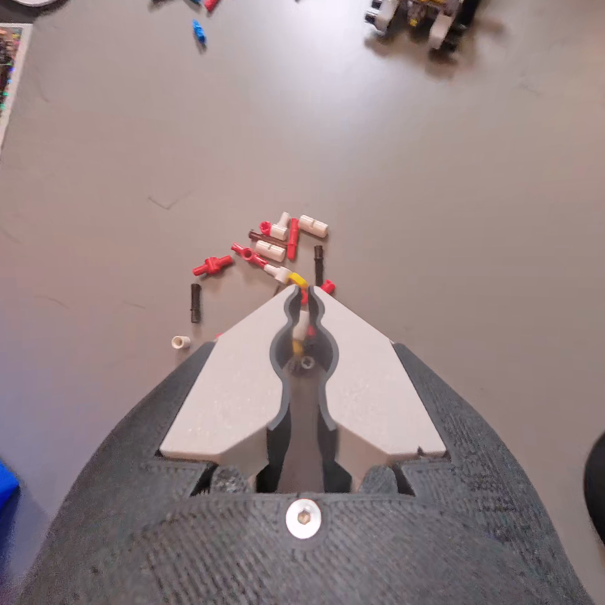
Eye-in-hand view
true distance the spot at (x=130, y=335) to the spot at (x=10, y=528) - 0.139 m
the spot at (x=586, y=147) distance to camera - 0.163 m
range to the spot at (x=458, y=164) - 0.171 m
the spot at (x=2, y=147) → the spot at (x=374, y=512) length - 0.312 m
